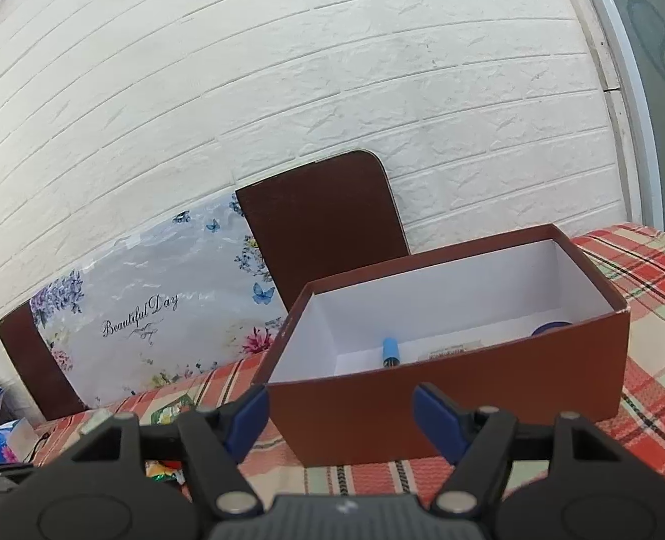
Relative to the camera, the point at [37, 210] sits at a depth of 20.0 inches.
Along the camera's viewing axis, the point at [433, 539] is 1.7 inches out.
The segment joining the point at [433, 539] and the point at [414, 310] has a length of 14.6 inches.
